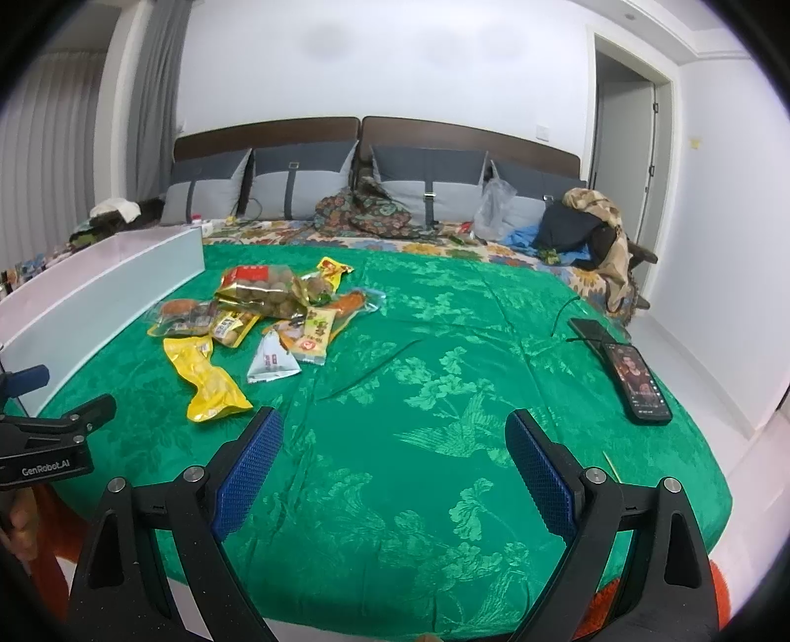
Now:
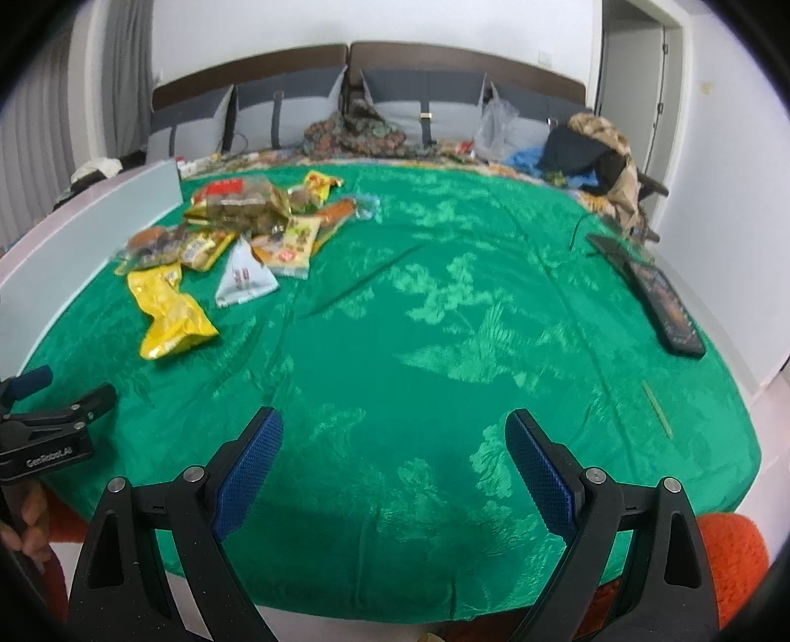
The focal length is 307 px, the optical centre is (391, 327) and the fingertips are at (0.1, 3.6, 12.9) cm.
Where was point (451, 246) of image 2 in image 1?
[445, 340]
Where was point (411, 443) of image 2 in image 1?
[405, 499]
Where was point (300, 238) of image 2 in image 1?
[318, 329]
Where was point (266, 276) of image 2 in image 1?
[291, 362]
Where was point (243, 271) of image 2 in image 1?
[272, 357]
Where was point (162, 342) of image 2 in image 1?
[206, 409]
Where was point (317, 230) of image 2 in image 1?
[332, 322]
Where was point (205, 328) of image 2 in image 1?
[241, 401]
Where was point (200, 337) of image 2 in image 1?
[238, 408]
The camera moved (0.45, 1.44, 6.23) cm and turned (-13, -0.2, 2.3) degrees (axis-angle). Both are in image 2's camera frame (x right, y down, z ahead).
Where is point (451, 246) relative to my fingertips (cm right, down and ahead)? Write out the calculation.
Same point in image 1: (445, 340)
Lens distortion: too large to triangulate
Depth by eye ≈ 33.2 cm
Right of the camera ≈ 6.8 cm
Down from the camera ≈ -9.1 cm
From the fingertips = (right, down, depth) − fingertips = (6.8, -9.1, 33.2) − (0.1, 3.6, 12.9) = (6.7, -12.7, 20.3) cm
Would the fingertips close on that exact spot? no
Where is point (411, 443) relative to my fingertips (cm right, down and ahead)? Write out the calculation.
Same point in image 1: (405, 499)
Lens distortion: too large to triangulate
Depth by eye ≈ 15.9 cm
Right of the camera ≈ 1.1 cm
Down from the camera ≈ 6.4 cm
From the fingertips = (right, down, depth) − fingertips = (1.1, 6.4, 15.9) − (0.1, 3.6, 12.9) = (1.0, 2.8, 3.0) cm
Would the fingertips close on that exact spot? no
